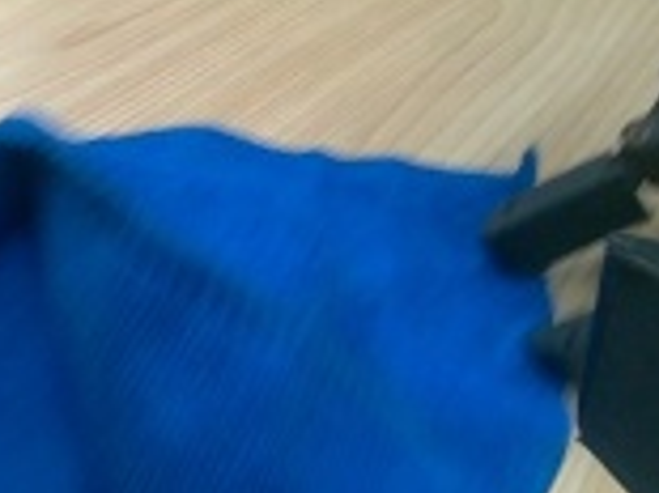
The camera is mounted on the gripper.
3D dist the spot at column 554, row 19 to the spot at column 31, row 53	20.6 cm.
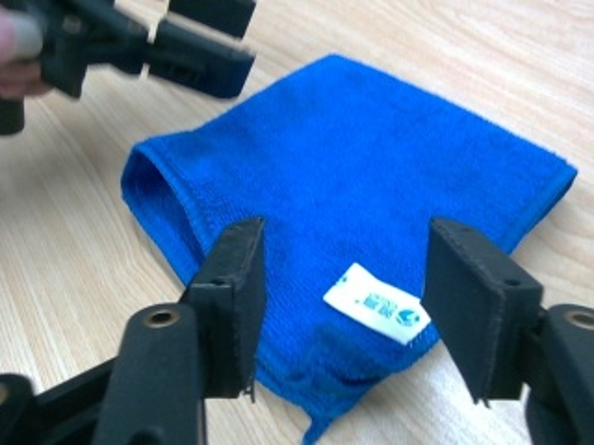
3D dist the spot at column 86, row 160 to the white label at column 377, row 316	20.1 cm.
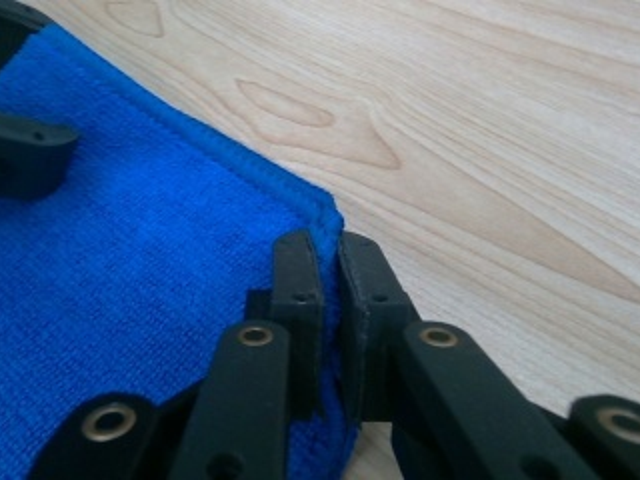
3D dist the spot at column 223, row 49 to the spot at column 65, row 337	10.9 cm.
